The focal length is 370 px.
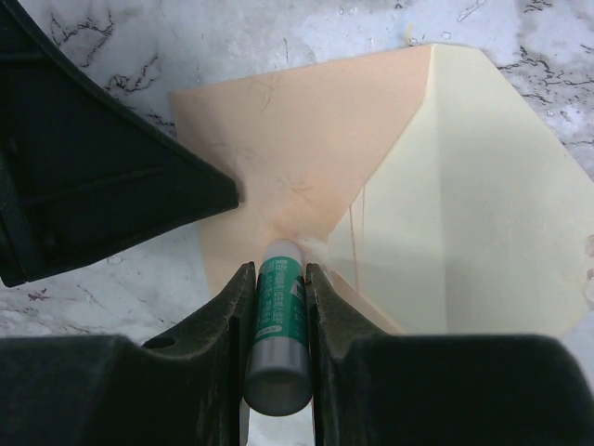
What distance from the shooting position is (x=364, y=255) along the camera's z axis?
165 mm

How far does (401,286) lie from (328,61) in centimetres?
10.2

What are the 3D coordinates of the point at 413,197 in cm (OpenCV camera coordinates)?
(4.8, -1.2, 15.5)

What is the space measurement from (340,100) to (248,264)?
0.077 meters

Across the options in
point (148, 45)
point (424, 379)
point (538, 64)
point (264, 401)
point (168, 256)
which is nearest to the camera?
point (424, 379)

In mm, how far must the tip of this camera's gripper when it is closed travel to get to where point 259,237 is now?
29

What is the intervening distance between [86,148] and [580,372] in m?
0.134

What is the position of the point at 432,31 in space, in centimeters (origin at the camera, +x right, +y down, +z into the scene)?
(5.1, -7.4, 13.8)

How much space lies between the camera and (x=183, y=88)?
0.524ft

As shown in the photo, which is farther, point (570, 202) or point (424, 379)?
point (570, 202)

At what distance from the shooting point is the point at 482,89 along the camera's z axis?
14.0 cm

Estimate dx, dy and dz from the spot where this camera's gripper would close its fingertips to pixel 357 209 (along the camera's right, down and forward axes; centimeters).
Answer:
(3.1, -2.7, 1.1)

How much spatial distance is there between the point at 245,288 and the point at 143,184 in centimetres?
5.6

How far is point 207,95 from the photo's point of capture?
0.519 ft

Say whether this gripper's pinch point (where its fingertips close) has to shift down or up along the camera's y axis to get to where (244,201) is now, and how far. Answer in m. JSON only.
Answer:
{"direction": "up", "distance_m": 0.031}

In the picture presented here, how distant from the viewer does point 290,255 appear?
152 millimetres

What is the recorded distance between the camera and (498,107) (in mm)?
140

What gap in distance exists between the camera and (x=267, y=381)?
97 millimetres

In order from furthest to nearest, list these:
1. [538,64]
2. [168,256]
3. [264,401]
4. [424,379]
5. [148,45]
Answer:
[168,256] > [148,45] > [538,64] > [264,401] > [424,379]

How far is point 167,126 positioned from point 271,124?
0.049 metres

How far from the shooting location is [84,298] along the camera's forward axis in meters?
0.200

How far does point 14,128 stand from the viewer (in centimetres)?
10.6

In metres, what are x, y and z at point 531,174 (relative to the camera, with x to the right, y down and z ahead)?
(0.093, -0.021, 0.145)

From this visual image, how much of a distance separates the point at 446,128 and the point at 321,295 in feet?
0.288

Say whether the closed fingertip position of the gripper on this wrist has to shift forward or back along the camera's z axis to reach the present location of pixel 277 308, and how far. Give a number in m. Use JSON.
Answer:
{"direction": "back", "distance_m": 0.030}

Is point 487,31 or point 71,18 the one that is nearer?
point 487,31
